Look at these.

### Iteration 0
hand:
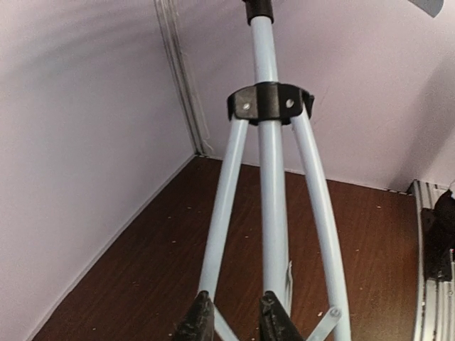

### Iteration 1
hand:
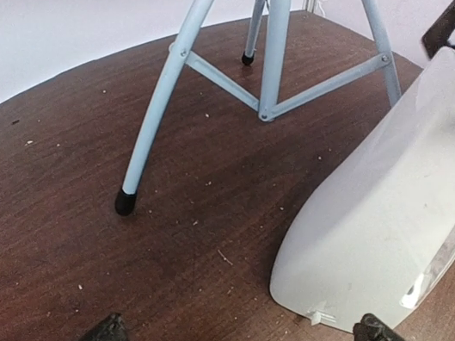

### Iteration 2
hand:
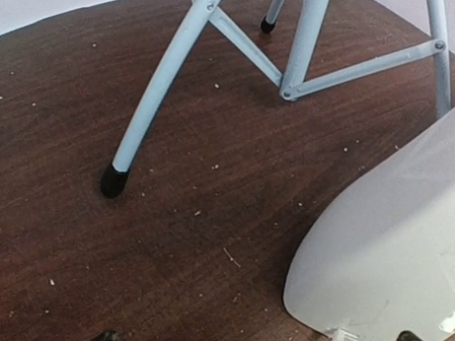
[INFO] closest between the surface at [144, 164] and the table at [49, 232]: the table at [49, 232]
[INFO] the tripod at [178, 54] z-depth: 20 cm
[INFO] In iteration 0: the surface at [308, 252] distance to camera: 47 cm
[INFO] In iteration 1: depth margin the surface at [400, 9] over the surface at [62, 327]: 37 cm
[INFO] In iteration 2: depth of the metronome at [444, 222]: 12 cm
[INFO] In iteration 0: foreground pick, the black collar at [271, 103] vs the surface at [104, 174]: the black collar at [271, 103]
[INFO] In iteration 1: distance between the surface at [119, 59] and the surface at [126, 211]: 35 cm
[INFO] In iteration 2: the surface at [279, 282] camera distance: 22 cm
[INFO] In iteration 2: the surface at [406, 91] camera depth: 40 cm
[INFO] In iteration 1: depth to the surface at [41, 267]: 22 cm
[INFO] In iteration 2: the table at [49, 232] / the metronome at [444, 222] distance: 25 cm
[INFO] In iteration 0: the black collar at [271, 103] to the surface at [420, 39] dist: 48 cm
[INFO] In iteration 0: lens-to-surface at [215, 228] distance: 16 cm
